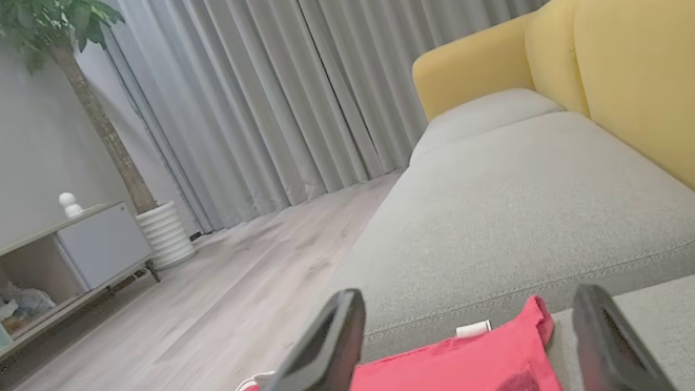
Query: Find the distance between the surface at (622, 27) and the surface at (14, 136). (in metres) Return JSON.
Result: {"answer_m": 3.06}
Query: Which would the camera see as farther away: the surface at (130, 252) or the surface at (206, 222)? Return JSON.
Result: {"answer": "surface at (206, 222)"}
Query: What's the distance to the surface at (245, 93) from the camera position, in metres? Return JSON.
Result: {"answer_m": 3.86}
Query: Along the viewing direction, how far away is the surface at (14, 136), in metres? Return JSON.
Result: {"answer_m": 3.07}
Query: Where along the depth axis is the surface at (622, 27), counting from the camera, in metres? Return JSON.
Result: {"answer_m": 0.90}
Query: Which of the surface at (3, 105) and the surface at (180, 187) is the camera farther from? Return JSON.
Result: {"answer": "surface at (180, 187)"}
